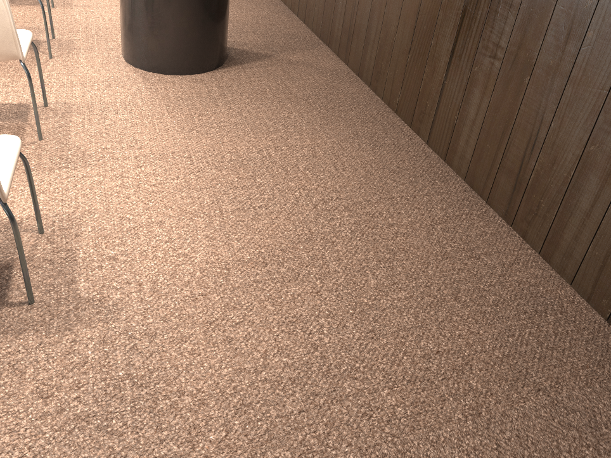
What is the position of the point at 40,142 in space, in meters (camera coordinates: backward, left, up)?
(-2.99, 1.45, 0.47)

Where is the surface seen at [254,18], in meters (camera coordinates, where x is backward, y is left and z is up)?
(-5.14, 0.49, 2.03)

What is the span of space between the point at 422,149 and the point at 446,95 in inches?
15.0

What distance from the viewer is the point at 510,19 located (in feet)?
8.74

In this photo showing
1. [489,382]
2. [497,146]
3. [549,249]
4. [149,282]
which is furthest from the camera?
[497,146]

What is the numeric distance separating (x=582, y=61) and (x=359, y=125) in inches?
60.9

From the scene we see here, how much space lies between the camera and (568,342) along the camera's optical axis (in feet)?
7.69

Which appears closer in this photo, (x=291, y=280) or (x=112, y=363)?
(x=112, y=363)

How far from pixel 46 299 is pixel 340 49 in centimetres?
321

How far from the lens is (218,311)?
7.31 ft

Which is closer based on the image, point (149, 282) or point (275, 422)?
point (275, 422)

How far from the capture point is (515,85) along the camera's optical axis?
271 cm

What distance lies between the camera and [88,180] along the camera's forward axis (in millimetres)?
2777

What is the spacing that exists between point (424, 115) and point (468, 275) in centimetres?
131

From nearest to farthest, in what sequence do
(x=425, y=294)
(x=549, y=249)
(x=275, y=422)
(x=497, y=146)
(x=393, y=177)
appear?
1. (x=275, y=422)
2. (x=425, y=294)
3. (x=549, y=249)
4. (x=497, y=146)
5. (x=393, y=177)

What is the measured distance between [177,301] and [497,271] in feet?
4.74

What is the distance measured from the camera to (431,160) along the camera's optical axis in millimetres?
3372

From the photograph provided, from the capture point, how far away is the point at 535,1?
250 centimetres

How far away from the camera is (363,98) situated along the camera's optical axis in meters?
3.97

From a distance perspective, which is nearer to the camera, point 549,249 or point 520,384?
point 520,384

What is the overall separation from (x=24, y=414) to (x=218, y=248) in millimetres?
972

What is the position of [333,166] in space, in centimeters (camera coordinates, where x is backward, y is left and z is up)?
(-318, -16, 36)

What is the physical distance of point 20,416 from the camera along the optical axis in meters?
1.80
